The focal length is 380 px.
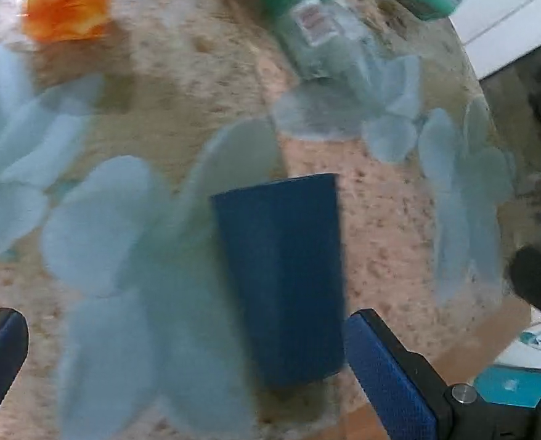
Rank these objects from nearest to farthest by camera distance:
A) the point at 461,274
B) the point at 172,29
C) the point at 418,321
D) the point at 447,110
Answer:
the point at 172,29
the point at 418,321
the point at 461,274
the point at 447,110

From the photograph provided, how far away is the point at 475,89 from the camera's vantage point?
0.41 m

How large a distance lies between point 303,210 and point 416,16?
12.84 inches

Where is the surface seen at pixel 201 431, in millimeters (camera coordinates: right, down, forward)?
(-39, 141, 221)

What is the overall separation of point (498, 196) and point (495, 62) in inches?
17.67

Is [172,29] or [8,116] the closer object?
[8,116]

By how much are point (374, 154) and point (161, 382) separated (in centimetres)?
23.9

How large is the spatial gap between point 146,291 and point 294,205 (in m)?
0.10

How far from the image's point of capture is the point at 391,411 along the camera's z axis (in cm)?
8.7

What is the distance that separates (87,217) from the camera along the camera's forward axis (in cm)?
21.0

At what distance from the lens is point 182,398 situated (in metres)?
0.22

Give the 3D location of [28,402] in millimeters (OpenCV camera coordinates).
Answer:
(-142, 116, 177)

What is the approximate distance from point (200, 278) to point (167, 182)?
0.07 meters

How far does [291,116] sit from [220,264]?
124 millimetres

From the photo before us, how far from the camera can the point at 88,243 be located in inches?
8.19

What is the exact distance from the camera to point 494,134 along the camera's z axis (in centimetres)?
41.1

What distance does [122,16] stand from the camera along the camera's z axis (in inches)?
9.26

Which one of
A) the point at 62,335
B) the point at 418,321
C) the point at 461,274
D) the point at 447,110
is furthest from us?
the point at 447,110

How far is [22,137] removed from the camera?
0.646ft

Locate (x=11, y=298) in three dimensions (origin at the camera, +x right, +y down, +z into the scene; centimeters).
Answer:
(-15.1, 4.9, 18.3)

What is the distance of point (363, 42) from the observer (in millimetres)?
255

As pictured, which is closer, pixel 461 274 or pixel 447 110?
pixel 461 274

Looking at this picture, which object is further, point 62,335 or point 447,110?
point 447,110
